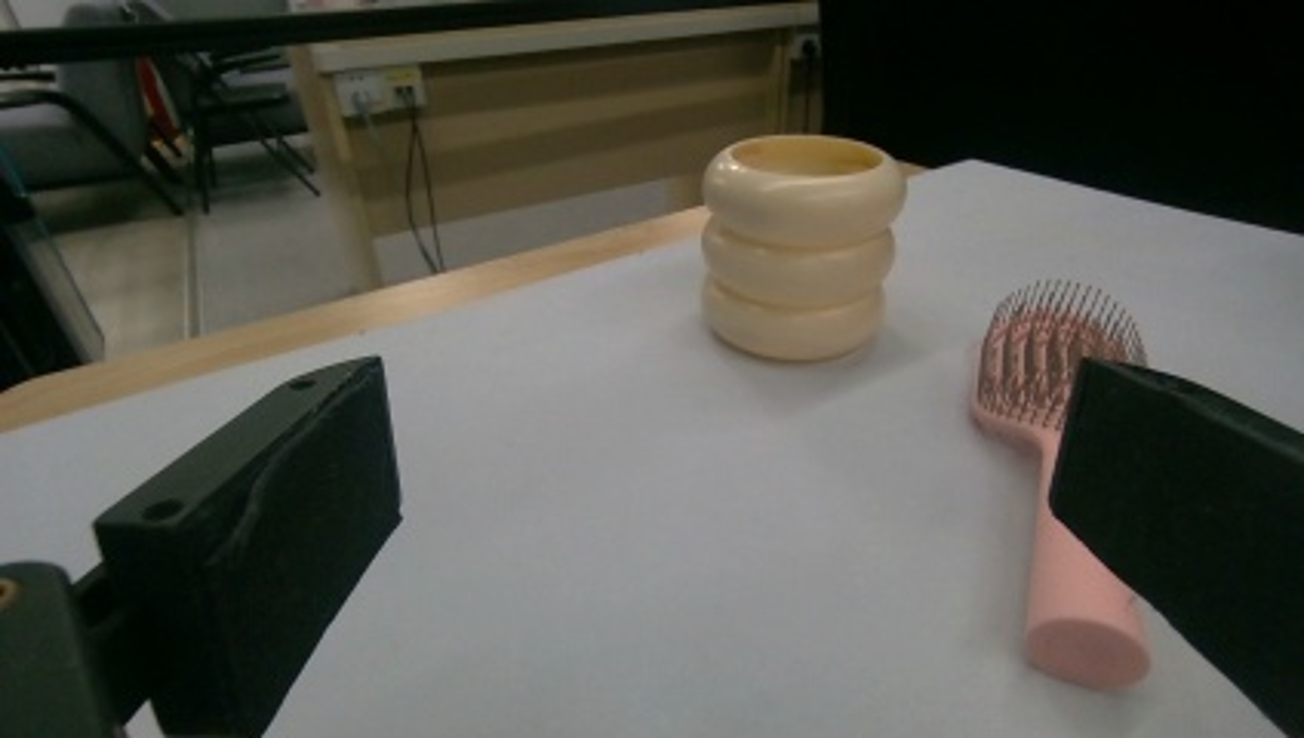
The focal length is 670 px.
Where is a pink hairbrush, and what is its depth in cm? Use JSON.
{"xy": [1081, 613], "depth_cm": 19.2}
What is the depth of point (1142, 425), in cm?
7.9
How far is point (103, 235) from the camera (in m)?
2.608
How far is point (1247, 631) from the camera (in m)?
0.069
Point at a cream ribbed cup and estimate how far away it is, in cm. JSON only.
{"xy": [801, 250], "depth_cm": 32.7}
